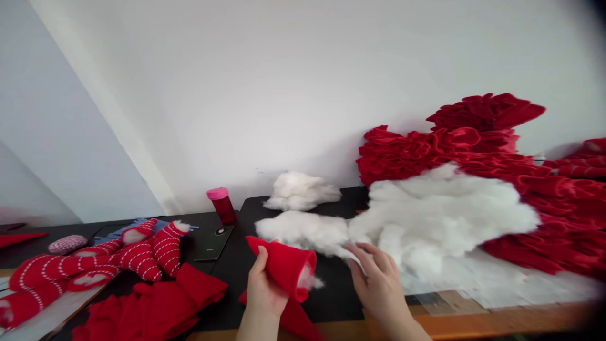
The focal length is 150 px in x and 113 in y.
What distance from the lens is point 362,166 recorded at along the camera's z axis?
69.6cm

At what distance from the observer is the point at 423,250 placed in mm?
377

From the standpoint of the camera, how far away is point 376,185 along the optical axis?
1.768 feet

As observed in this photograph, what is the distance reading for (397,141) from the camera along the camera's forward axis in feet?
1.831

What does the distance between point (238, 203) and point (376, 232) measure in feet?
2.073

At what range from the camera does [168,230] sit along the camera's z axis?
1.412 feet

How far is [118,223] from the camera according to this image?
55.8 centimetres

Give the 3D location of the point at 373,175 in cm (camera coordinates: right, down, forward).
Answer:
(28.4, 3.1, 68.0)

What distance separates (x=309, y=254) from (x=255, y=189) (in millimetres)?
584

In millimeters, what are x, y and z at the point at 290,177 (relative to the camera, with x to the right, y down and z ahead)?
(-52, 35, 578)

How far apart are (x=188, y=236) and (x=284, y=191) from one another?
428 mm

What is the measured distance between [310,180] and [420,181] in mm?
320

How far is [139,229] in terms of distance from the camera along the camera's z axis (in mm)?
434

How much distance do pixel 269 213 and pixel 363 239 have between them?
37.5cm

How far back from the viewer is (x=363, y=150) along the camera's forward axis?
727mm

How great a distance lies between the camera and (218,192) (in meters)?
0.506

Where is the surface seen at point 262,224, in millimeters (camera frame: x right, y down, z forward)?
(-134, 233, 474)

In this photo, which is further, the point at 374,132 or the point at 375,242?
the point at 374,132

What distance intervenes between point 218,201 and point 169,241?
0.203 meters
